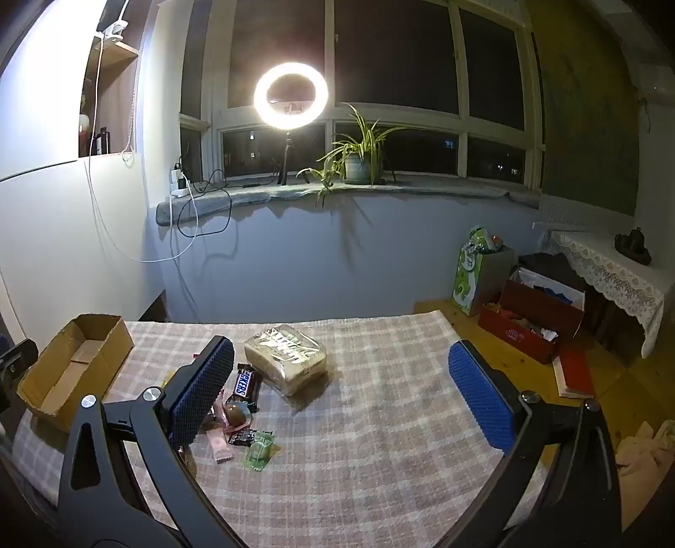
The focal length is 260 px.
how far away is the spot at pixel [178, 393] from the spot at pixel [481, 276]
Use mm.
Answer:
The 3D distance between the spot at pixel [481, 276] and the spot at pixel [178, 393] comes to 916mm.
distance from camera to the spot at pixel [178, 393] (mm)?
Answer:
From where the picture was taken, the spot at pixel [178, 393] is about 66mm away.
Which sits closer to the camera, the spot at pixel [406, 189] or the spot at pixel [354, 76], in this frame?
Answer:
When the spot at pixel [406, 189] and the spot at pixel [354, 76] are compared by distance to the camera, the closer is the spot at pixel [406, 189].
For this photo, is the spot at pixel [422, 336] or the spot at pixel [422, 382] closer to the camera?
Answer:
Between the spot at pixel [422, 336] and the spot at pixel [422, 382], the one closer to the camera is the spot at pixel [422, 382].
